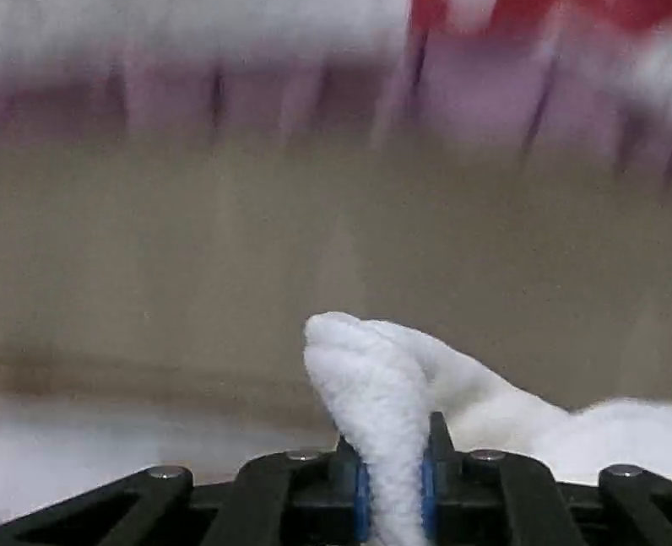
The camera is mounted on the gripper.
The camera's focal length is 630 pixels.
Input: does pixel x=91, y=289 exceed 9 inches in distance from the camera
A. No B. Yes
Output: B
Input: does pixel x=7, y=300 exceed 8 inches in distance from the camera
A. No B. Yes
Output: B
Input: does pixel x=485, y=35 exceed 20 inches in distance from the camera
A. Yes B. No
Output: B
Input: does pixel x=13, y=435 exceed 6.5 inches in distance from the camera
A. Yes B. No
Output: A
